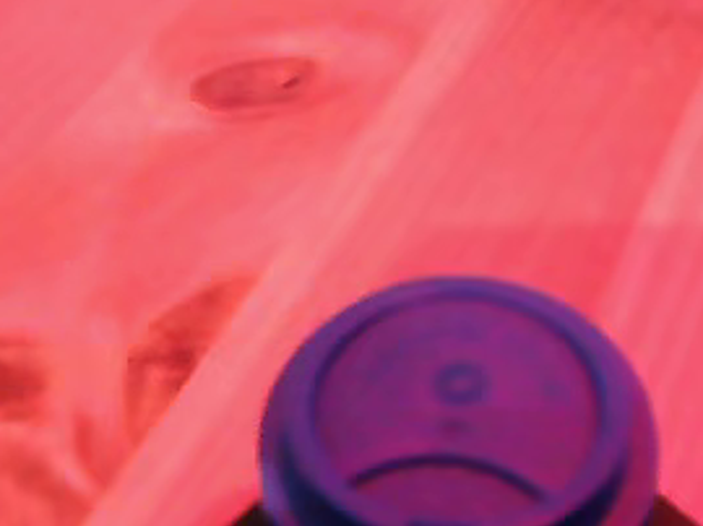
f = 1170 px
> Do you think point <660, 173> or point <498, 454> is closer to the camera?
Point <498, 454>
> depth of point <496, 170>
18.3 centimetres
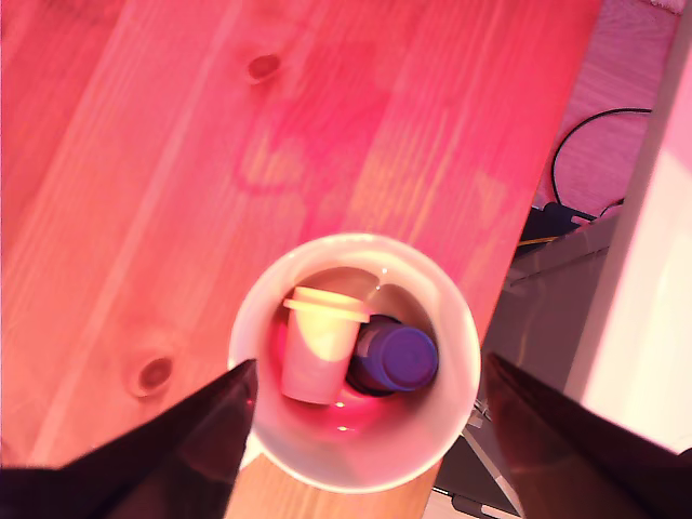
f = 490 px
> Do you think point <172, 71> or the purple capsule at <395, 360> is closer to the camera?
The purple capsule at <395, 360>
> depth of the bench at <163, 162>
23.9 centimetres
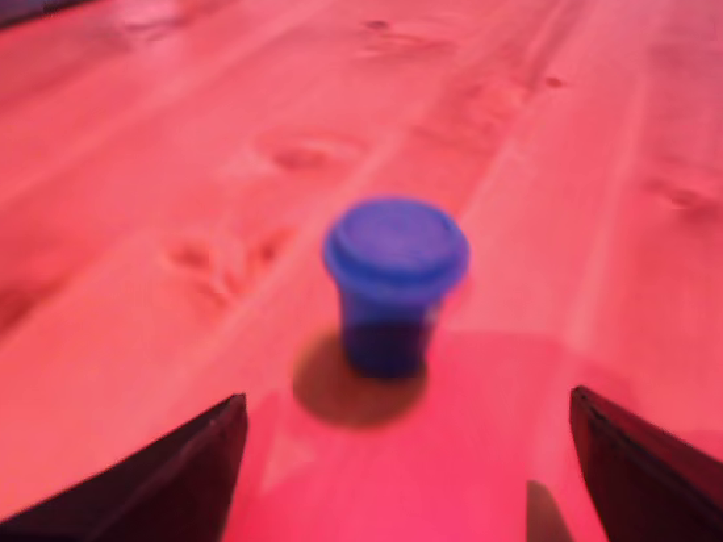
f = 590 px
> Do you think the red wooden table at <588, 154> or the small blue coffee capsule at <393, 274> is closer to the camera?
The small blue coffee capsule
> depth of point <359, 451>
14.4 centimetres
